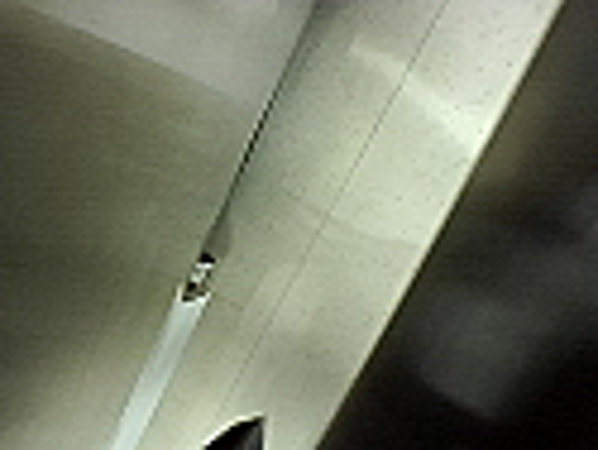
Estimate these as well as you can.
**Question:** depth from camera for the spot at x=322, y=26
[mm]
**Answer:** The spot at x=322, y=26 sits about 728 mm away.

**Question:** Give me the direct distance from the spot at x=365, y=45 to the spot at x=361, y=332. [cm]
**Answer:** It comes to 51.5 cm.

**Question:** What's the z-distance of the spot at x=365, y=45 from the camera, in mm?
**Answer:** Somewhere near 718 mm.

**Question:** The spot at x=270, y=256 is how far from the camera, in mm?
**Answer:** Estimated at 853 mm.

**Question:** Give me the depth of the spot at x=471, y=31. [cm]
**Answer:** Maybe 66.1 cm.

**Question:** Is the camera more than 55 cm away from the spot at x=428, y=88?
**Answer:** yes

